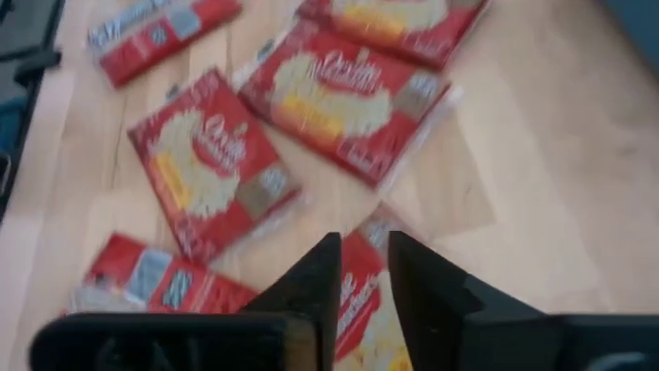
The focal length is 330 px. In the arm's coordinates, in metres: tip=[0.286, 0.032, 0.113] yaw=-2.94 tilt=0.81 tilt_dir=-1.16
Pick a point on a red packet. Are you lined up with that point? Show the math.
Red packet: pixel (362, 299)
Going straight down, the gripper lands at: (384, 287)
Gap right in the image ≈ -0.014 m
Gap up in the image ≈ -0.006 m
Image right, in the arm's axes = (cos(yaw), sin(yaw)) = (cos(-2.94), sin(-2.94)) = (-0.980, -0.200)
Image up, in the arm's axes = (-sin(yaw), cos(yaw)) = (0.200, -0.980)
Move = gap right * image right + gap up * image up = -0.014 * (-0.980, -0.200) + (-0.006) * (0.200, -0.980) = (0.013, 0.009) m
Goal = tip + move = (0.286, 0.032) + (0.013, 0.009) = (0.299, 0.041) m
Distance to move = sqrt(0.013^2 + 0.009^2) = 0.016 m
Lined up (within 0.02 m)? 0.016 < 0.02, so yes
